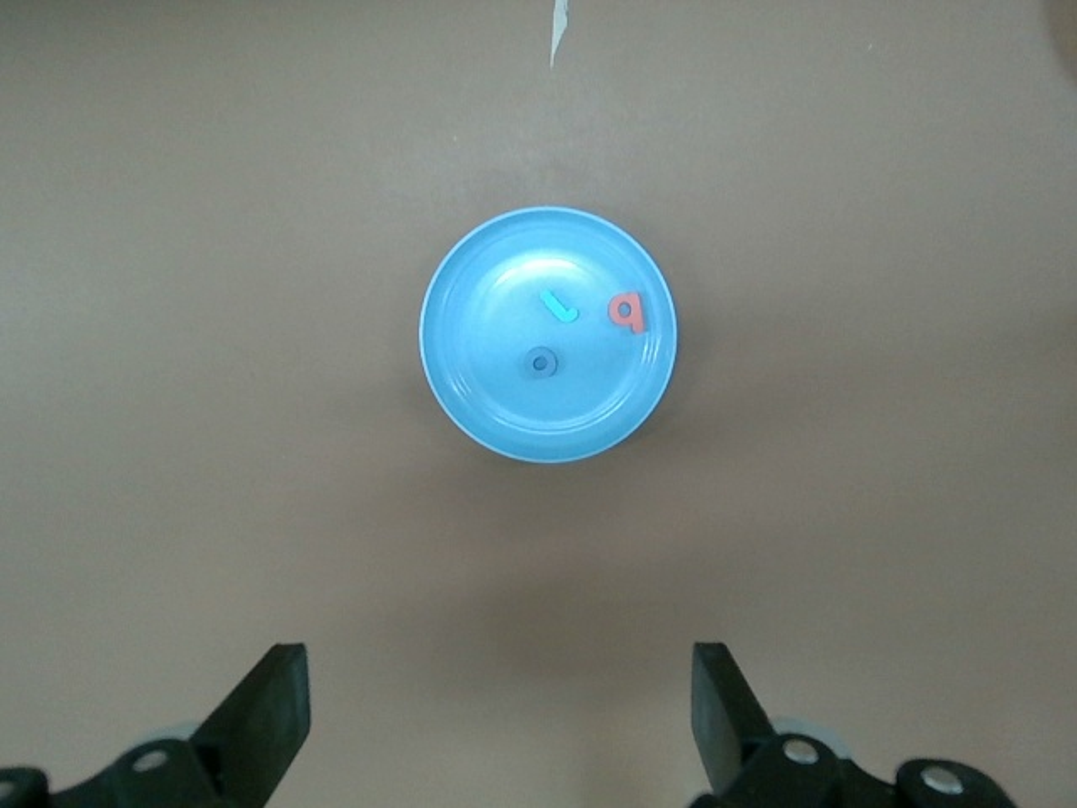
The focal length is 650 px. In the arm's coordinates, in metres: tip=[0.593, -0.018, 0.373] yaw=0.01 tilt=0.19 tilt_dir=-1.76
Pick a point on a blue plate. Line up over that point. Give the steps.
Blue plate: pixel (547, 327)
Going straight down, the gripper lands at: (547, 361)
Gap right in the image: about 0.000 m
Gap up in the image: about 0.026 m
Image right, in the arm's axes = (cos(yaw), sin(yaw)) = (cos(0.01), sin(0.01)) = (1.000, 0.010)
Image up, in the arm's axes = (-sin(yaw), cos(yaw)) = (-0.010, 1.000)
Move = gap right * image right + gap up * image up = 0.000 * (1.000, 0.010) + 0.026 * (-0.010, 1.000) = (0.000, 0.026) m
Goal = tip + move = (0.593, -0.018) + (0.000, 0.026) = (0.593, 0.008) m
Distance to move = sqrt(0.000^2 + 0.026^2) = 0.026 m
Lined up already (within 0.02 m)? 0.026 >= 0.02, so no
